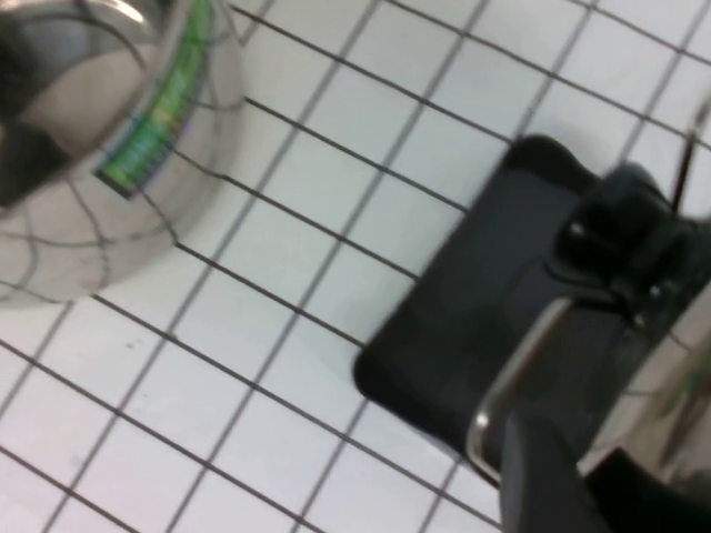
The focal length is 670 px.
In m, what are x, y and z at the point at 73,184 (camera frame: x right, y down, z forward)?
(-0.091, -0.031, 0.221)

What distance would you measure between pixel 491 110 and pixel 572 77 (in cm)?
4.5

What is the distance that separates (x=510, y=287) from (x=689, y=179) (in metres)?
0.10

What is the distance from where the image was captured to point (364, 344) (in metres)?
0.32

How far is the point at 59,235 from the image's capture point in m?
0.25

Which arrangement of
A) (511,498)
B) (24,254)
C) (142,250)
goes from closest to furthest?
(511,498) < (24,254) < (142,250)

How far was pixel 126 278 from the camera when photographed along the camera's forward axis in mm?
332

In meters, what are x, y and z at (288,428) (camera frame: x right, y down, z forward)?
(-0.031, 0.070, 0.319)

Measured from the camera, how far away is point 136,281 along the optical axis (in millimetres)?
336

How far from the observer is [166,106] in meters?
0.23

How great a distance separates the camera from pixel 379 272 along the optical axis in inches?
13.06

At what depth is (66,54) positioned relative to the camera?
35.3 cm

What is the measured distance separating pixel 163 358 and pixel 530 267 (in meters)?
0.18

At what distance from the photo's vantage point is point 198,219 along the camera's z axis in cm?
33.1

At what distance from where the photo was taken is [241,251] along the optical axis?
1.105ft

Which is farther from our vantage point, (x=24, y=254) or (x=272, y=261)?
(x=272, y=261)

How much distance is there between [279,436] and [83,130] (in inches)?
7.31

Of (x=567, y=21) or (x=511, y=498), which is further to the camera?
(x=567, y=21)

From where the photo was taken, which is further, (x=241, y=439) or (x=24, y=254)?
(x=241, y=439)

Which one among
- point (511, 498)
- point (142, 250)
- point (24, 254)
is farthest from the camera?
point (142, 250)

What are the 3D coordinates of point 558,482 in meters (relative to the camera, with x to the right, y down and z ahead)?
(0.028, 0.027, 0.092)

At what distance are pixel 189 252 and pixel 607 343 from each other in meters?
0.20

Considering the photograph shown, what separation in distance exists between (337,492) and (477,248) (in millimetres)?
134
